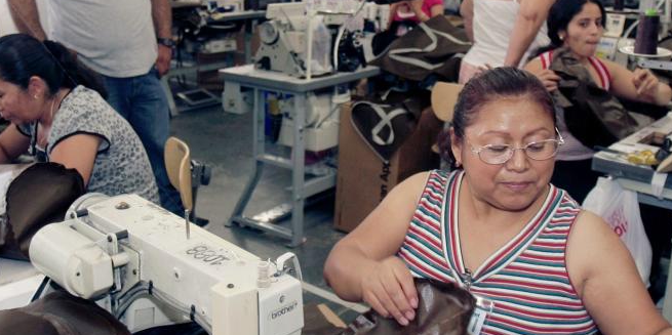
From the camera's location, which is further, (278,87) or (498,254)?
(278,87)

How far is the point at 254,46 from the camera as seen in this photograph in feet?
22.6

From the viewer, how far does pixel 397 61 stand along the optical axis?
4.00 m

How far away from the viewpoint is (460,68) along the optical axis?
373 cm

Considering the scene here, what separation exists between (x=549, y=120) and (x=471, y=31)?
267 centimetres

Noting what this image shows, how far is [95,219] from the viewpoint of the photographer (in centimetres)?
140

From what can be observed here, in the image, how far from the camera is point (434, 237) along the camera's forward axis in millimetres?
1543

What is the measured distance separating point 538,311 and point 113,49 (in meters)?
2.40

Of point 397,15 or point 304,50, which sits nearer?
point 304,50

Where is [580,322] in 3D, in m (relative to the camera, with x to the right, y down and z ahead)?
(0.45, 0.29, 1.45)

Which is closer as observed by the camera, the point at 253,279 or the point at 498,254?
the point at 253,279

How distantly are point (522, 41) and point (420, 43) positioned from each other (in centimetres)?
89

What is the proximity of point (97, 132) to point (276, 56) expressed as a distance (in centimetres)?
188

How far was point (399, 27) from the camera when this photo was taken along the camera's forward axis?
567 centimetres

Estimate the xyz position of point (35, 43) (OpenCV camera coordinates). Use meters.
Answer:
(-0.85, -0.35, 2.12)

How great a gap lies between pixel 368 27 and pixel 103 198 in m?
4.41

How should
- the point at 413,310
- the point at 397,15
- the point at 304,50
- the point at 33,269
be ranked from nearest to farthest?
1. the point at 413,310
2. the point at 33,269
3. the point at 304,50
4. the point at 397,15

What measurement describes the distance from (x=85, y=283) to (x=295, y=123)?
255 centimetres

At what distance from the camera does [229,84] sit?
4130 mm

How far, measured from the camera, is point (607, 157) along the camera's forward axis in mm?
2594

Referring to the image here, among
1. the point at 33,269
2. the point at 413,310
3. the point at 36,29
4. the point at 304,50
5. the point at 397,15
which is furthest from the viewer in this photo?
the point at 397,15

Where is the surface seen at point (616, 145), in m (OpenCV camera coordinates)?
(0.99, -0.08, 2.74)

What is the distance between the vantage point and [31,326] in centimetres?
123
